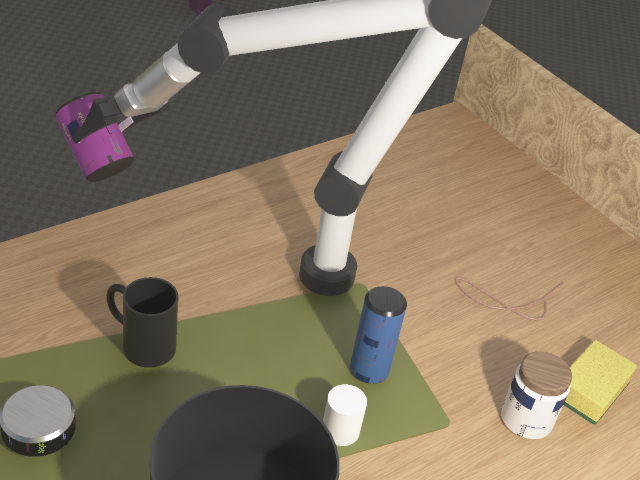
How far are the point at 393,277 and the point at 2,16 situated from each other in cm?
233.1

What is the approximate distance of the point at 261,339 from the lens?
4.311ft

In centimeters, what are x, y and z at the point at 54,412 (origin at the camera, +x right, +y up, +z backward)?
(-31.0, -20.1, -113.8)

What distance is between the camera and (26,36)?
3212 millimetres

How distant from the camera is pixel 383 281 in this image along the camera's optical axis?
1.44 meters

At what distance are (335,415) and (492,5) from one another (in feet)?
9.68

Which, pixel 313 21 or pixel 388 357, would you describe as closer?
pixel 313 21

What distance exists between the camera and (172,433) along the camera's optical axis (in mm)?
1080

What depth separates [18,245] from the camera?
1395 mm

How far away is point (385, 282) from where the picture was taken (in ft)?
4.71

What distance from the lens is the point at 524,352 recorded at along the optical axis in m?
1.36

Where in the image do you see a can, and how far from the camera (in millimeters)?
(96, 147), 1361 millimeters

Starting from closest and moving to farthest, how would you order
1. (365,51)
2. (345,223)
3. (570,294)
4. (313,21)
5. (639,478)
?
(313,21)
(639,478)
(345,223)
(570,294)
(365,51)

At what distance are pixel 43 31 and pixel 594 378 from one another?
2.50m

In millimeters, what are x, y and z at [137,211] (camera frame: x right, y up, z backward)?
(-277, 43, -1483)

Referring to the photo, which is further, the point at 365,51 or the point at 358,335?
the point at 365,51

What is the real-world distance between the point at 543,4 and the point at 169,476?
318.9 cm

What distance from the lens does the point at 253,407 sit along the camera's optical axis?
1122mm
